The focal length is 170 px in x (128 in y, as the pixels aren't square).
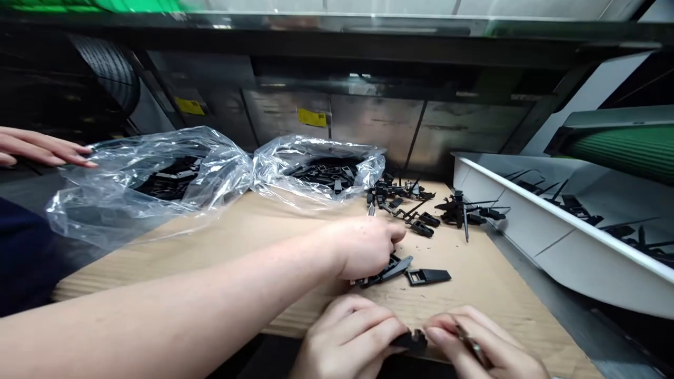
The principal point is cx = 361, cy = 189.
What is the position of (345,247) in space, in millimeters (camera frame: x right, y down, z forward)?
(-15, 75, 162)

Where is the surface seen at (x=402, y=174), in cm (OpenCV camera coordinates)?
(15.4, -7.1, 60.6)

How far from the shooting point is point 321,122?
1.590 feet

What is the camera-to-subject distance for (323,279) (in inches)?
5.46

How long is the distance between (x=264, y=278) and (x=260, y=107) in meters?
0.634

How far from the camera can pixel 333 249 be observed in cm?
15.4

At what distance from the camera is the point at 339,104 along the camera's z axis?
48.1 cm

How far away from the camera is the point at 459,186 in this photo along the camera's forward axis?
1.489 ft

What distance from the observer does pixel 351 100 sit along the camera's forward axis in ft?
1.526

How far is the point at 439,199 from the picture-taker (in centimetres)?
40.6

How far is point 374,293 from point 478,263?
0.166 metres

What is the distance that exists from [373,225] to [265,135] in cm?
59.6

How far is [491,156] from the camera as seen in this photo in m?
0.477

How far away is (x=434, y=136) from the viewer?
84.2 centimetres

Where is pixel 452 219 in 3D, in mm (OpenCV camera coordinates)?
(183, 79, 333)

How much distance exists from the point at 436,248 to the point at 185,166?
23.87 inches

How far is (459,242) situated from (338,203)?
227mm
